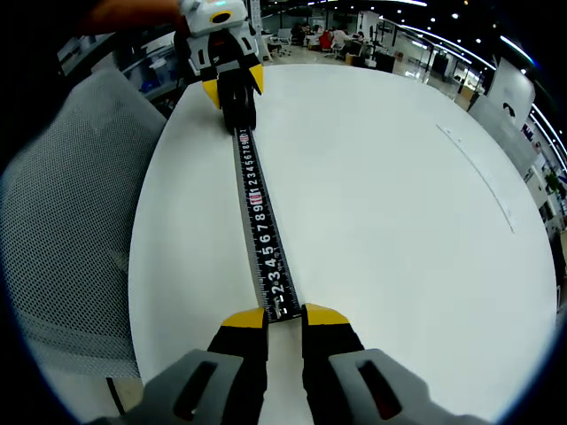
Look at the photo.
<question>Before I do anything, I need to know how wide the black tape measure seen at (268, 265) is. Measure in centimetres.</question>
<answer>2.6 centimetres</answer>
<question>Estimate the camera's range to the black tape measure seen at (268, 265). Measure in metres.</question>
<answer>0.129 metres</answer>
